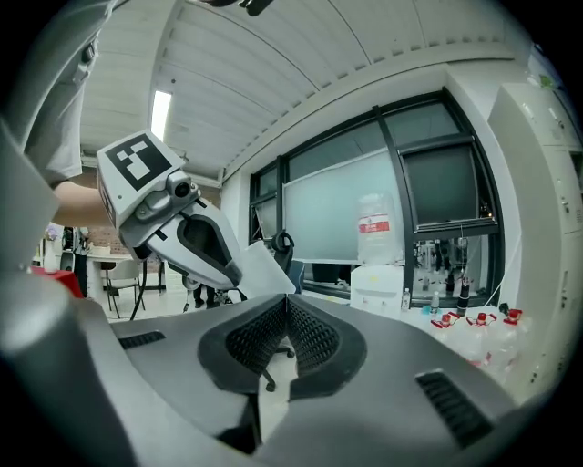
Operator: Determine whether the cup @ (261, 270) or the dispenser @ (378, 285) is closer to the camera.
Robot: cup
Operator: Depth-wise, the surface at (281, 129) or the surface at (216, 243): which comes first?
Robot: surface at (216, 243)
Operator: Need depth of the surface at (352, 245) from the camera. Use m. Just the number.
Robot: 1.48
Operator: what is distance of the surface at (223, 147) to the camera
Use m. Just the number.
Robot: 2.32
